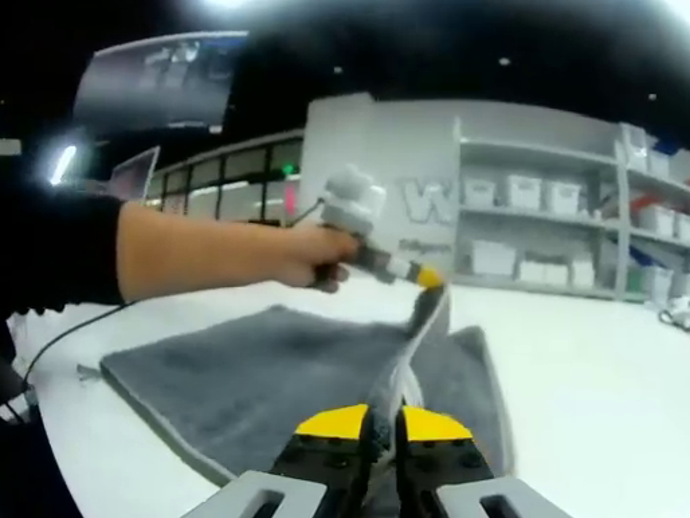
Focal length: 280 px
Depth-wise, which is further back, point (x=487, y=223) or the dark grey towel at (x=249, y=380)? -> Point (x=487, y=223).
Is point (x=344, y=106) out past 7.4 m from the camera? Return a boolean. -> False
